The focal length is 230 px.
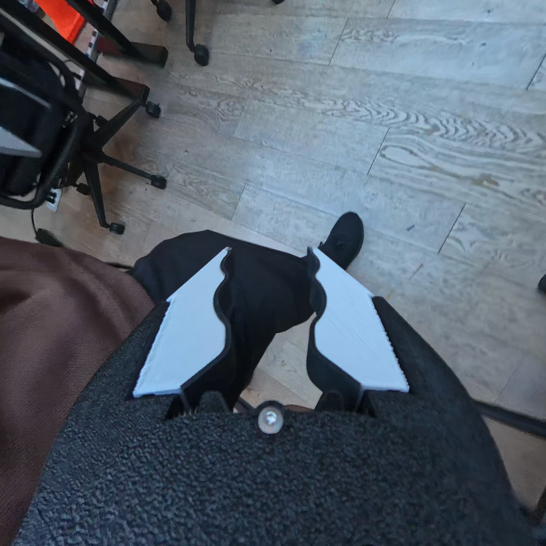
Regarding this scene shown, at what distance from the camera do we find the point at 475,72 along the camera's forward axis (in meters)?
0.686

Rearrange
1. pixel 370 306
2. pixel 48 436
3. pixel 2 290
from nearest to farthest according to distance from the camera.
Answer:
1. pixel 370 306
2. pixel 48 436
3. pixel 2 290

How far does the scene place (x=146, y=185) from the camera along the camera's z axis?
1.213 meters

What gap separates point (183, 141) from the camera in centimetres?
112.0

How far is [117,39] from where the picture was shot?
3.688 ft

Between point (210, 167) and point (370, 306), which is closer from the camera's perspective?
point (370, 306)

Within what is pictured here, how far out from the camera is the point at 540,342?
623 mm

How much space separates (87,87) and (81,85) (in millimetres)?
27

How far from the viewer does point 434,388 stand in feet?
0.204

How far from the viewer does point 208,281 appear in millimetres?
103

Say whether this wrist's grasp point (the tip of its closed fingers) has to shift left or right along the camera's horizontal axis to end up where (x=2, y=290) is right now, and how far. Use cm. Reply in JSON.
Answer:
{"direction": "left", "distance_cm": 24.3}

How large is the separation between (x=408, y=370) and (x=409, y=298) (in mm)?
791

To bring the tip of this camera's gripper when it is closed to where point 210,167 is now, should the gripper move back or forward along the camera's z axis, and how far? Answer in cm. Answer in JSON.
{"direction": "forward", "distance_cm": 90.4}

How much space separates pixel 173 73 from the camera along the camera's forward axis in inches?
45.21

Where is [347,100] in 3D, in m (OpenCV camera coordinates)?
(0.269, -0.621, 0.826)

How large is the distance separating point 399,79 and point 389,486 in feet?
3.521

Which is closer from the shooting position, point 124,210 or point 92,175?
point 92,175

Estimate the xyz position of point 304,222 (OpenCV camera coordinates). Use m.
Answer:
(0.122, -0.194, 0.882)

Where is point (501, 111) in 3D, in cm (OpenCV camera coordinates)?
(66.2, -46.8, 66.3)

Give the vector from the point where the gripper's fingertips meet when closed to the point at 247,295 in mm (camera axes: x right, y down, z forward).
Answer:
(-37, 48, 185)

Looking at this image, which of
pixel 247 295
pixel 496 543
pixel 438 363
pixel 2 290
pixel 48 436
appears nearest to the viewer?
pixel 496 543

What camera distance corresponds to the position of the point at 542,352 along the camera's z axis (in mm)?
622

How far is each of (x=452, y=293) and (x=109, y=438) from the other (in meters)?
0.874

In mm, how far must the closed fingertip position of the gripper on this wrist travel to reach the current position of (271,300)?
215

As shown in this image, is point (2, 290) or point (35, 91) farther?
point (35, 91)

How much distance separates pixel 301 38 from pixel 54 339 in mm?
1233

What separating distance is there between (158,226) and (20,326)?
1.083 m
